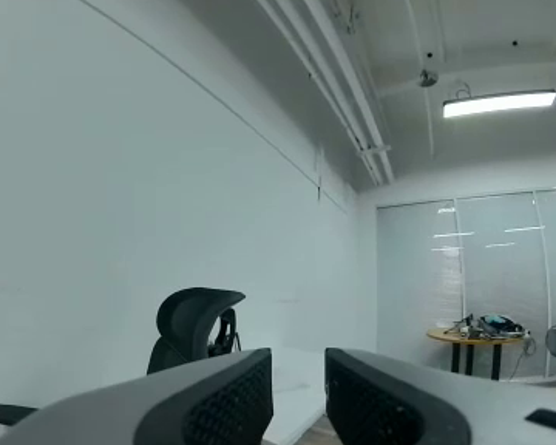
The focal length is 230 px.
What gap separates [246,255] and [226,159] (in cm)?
56.1

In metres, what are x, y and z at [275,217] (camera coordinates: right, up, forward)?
(-0.017, 0.039, 1.644)

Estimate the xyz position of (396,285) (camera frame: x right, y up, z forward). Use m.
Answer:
(1.608, -0.853, 2.871)

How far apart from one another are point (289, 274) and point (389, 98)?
2.84m

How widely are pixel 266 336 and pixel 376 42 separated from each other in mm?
3208

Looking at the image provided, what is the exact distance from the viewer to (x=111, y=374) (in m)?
0.66

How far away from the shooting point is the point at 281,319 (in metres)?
1.56

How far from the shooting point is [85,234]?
69.5cm

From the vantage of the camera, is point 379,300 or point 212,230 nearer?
point 212,230

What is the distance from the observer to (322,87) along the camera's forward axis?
176.4 centimetres

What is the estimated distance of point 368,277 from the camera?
121.24 inches

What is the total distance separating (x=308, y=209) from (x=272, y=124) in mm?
785

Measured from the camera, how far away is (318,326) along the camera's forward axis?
200.7 cm

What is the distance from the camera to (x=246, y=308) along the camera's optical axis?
129.5 centimetres

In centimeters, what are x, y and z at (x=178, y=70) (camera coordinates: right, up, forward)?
(-52.2, 78.3, 106.2)

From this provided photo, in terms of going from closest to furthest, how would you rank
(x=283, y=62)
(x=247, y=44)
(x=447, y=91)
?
(x=247, y=44) < (x=283, y=62) < (x=447, y=91)

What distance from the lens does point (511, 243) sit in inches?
84.92

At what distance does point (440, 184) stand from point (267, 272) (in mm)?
2894

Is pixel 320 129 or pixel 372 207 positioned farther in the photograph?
pixel 372 207

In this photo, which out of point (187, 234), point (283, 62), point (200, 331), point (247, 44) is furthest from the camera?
point (283, 62)

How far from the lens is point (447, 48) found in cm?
205.1

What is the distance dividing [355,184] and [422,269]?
5.353 ft

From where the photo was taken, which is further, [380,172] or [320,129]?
[380,172]
